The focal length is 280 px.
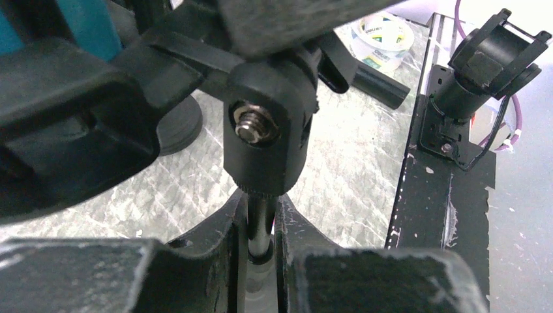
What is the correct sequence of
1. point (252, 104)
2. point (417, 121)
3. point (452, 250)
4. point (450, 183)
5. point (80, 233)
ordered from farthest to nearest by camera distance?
point (417, 121)
point (450, 183)
point (452, 250)
point (80, 233)
point (252, 104)

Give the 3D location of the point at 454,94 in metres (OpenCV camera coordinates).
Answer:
(0.255, -0.091, 0.398)

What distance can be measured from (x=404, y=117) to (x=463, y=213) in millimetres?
162

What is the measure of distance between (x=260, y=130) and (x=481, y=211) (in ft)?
1.34

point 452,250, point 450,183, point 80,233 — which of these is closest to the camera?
point 80,233

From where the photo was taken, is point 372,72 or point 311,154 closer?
point 311,154

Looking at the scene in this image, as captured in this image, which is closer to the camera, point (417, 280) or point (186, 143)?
point (417, 280)

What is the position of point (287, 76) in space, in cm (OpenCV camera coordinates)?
(0.2, -1.6, 5.6)

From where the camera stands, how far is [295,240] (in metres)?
0.08

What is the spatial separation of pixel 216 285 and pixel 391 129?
16.10 inches

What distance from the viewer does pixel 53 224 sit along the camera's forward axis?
296mm

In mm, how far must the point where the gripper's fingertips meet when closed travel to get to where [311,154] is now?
238

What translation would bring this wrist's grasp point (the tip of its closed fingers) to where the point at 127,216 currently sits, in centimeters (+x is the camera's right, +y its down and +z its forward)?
(-15.8, 4.6, 16.0)

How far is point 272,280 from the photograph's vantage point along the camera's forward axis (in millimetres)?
279

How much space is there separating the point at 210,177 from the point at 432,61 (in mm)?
455

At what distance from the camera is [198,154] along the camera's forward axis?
360 millimetres

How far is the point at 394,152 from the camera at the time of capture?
0.40m

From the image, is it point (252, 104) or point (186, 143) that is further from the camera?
point (186, 143)

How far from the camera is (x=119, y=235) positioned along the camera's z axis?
298 millimetres

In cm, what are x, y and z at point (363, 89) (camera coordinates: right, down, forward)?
(14.0, -10.9, 44.6)

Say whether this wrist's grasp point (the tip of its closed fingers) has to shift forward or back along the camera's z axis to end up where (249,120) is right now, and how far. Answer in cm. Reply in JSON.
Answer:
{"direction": "back", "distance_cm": 9.1}

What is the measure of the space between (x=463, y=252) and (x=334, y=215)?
156mm

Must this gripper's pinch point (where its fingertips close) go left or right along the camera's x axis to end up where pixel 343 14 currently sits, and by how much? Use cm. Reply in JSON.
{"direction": "right", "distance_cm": 1.7}

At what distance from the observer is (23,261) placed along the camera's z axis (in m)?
0.03

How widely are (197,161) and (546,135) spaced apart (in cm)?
53.8

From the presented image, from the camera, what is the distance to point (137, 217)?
1.017ft

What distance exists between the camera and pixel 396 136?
412 mm
